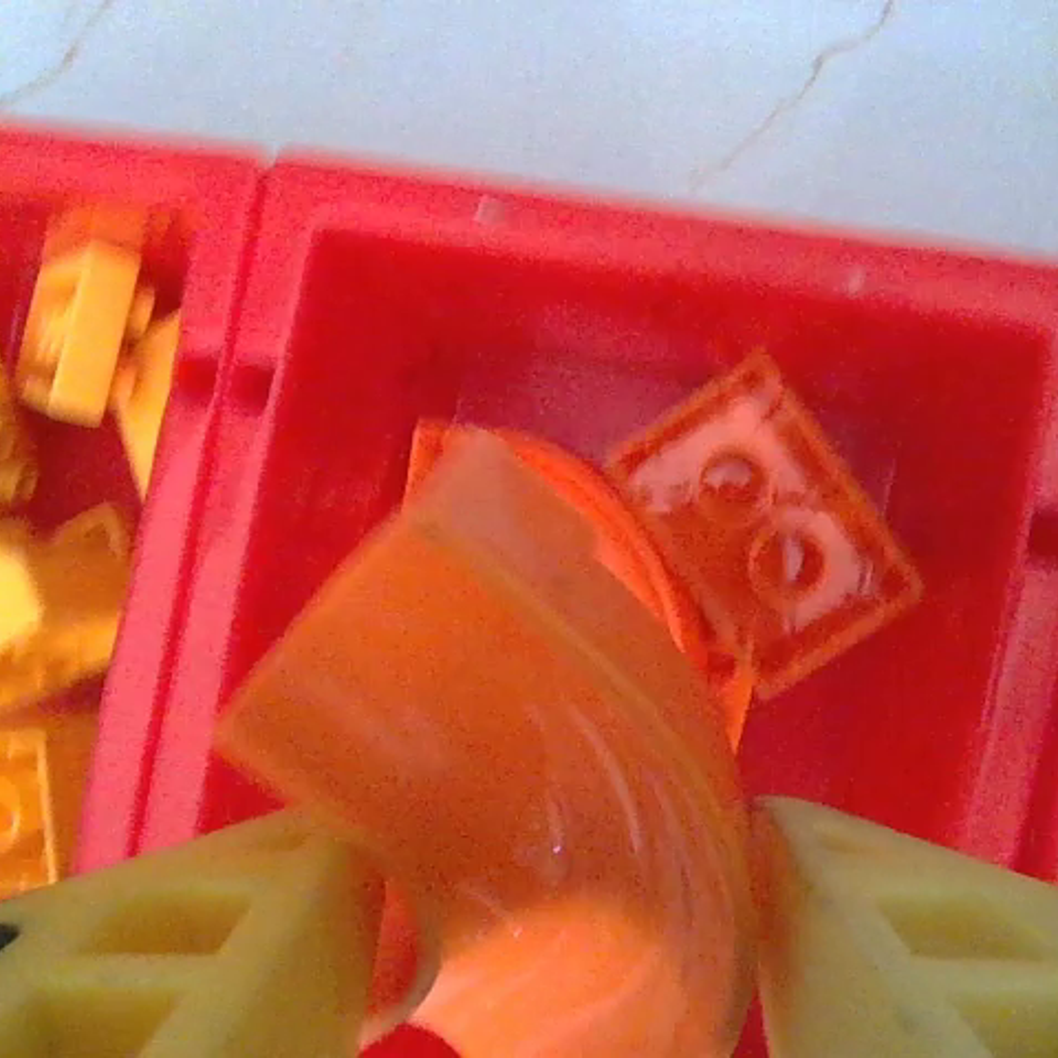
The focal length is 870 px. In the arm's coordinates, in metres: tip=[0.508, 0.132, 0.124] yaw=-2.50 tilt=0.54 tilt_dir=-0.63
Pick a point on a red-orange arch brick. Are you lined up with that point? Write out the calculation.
Red-orange arch brick: at (494, 686)
Going straight down, the gripper lands at: (566, 838)
Error right in the picture: about -0.002 m
Error up in the picture: about 0.020 m
Picture right, in the arm's axes = (cos(yaw), sin(yaw)) = (cos(-2.50), sin(-2.50)) = (-0.801, -0.598)
Picture up, in the arm's axes = (-sin(yaw), cos(yaw)) = (0.598, -0.801)
Move = error right * picture right + error up * picture up = -0.002 * (-0.801, -0.598) + 0.020 * (0.598, -0.801) = (0.014, -0.015) m
Target = tip + move = (0.508, 0.132) + (0.014, -0.015) = (0.522, 0.117) m
Length of the move = sqrt(0.014^2 + (-0.015)^2) = 0.021 m
Lined up (within 0.02 m)? 0.021 >= 0.02, so no
